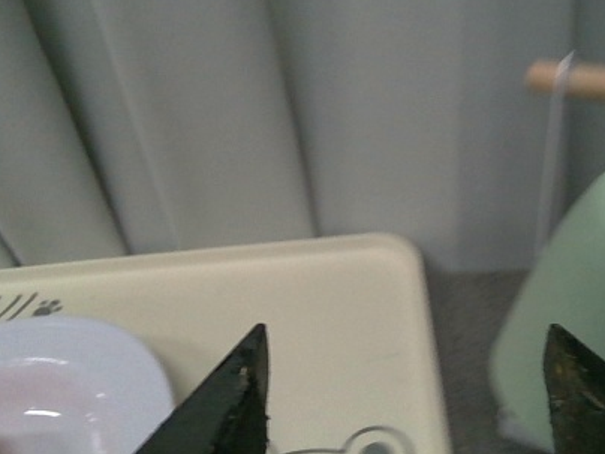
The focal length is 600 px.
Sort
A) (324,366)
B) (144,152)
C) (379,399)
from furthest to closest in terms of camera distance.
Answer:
(144,152)
(324,366)
(379,399)

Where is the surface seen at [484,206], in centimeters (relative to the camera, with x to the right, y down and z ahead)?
(11.7, -1.4, 37.8)

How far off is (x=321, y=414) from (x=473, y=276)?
150 millimetres

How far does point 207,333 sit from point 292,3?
0.214 metres

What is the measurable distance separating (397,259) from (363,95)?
0.406 feet

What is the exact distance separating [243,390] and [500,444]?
259mm

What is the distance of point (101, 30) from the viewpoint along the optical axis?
33.1 cm

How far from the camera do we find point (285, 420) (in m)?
0.331

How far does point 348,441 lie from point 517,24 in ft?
0.781

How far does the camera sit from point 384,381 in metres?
0.339

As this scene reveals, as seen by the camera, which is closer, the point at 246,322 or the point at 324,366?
the point at 324,366

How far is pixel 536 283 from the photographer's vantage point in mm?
217

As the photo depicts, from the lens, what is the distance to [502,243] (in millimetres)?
393

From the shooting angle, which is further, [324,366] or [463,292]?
[463,292]

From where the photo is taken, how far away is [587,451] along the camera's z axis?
0.084 meters

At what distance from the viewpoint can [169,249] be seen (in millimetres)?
462

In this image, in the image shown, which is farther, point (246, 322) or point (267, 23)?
point (246, 322)

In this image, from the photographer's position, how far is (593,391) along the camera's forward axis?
0.082 meters

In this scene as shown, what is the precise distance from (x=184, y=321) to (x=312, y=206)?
11.9 centimetres

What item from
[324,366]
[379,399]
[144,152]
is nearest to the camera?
[379,399]

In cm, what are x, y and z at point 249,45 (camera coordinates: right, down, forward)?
(-3.0, -10.4, 34.2)

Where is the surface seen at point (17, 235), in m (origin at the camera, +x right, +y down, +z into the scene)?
(-0.208, 0.006, 0.451)

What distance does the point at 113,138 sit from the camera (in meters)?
0.408
